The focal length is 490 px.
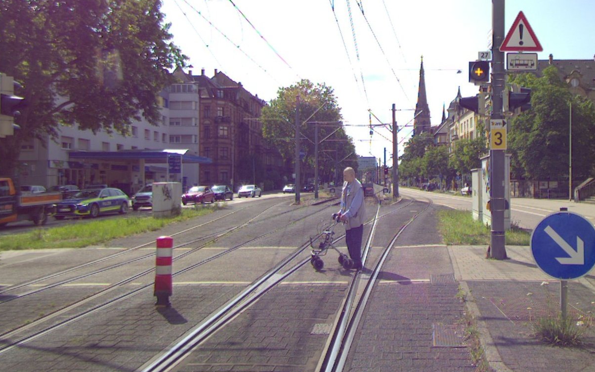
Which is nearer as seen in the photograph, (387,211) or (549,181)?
(387,211)

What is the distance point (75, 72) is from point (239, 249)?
118ft

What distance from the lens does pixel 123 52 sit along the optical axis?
3469cm

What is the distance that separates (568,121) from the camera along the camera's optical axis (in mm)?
36951

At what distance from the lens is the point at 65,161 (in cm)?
5928

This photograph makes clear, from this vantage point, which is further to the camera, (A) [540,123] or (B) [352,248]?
(A) [540,123]

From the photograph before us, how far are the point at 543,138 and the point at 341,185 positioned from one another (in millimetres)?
40568

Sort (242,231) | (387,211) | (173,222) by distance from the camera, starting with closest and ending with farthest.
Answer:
(242,231), (173,222), (387,211)

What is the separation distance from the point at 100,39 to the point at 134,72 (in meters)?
5.59

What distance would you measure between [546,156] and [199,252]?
129ft

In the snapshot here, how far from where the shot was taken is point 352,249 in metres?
8.48

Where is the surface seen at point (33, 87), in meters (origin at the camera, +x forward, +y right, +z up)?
(39.45, -19.35, 7.13)

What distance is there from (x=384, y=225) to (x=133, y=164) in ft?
215

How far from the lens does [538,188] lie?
43.2 m

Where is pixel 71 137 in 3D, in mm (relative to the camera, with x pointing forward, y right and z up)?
(60405, -25495, 5420)

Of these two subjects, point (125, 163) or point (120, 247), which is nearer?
point (120, 247)

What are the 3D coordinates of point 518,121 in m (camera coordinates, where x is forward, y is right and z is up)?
(45.77, 21.98, 6.14)

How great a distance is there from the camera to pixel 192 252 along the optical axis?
33.9 ft

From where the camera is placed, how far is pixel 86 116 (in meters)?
36.6

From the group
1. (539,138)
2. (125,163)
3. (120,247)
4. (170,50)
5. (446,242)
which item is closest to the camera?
(446,242)

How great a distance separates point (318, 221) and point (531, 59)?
951 centimetres

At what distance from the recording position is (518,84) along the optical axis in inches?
1909

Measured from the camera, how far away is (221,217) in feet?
61.7
